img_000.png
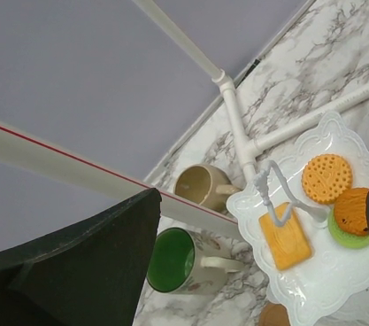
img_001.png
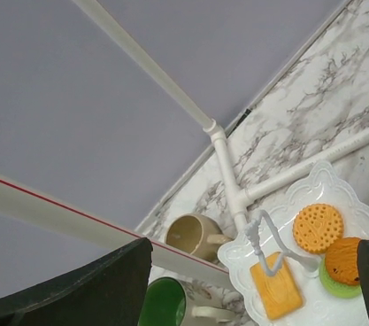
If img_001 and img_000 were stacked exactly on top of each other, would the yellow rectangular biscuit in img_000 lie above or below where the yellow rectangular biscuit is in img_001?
Above
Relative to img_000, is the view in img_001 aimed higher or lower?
Higher
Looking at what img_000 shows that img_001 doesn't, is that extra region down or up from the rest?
Down
